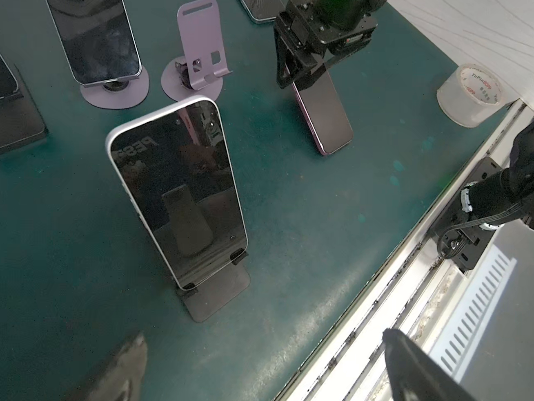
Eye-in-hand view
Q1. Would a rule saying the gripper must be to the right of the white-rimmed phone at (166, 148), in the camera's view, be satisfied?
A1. yes

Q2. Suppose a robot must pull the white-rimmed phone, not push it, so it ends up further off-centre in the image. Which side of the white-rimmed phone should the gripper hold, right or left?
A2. left

